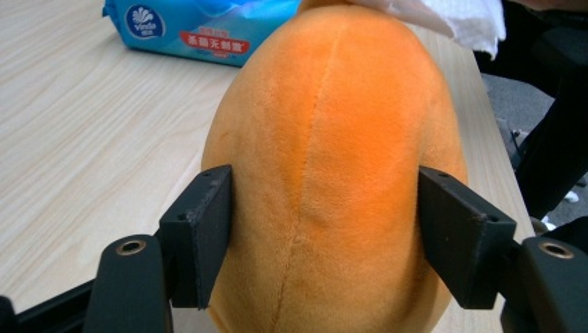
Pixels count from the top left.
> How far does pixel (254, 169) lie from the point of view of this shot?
Roughly 8.0 cm from the viewpoint.
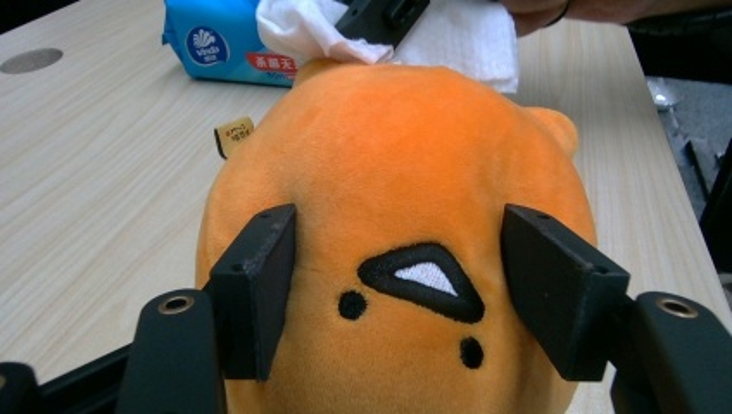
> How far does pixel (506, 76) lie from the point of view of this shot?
Roughly 14.9 cm from the viewpoint.
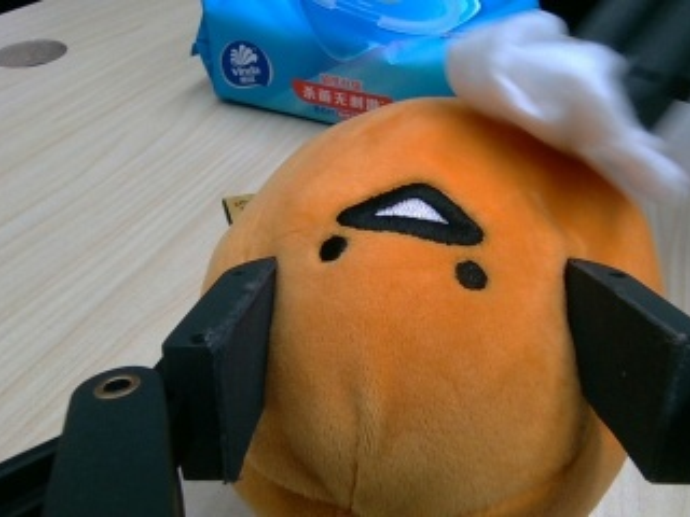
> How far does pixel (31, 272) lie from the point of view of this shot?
Roughly 21.2 cm from the viewpoint.
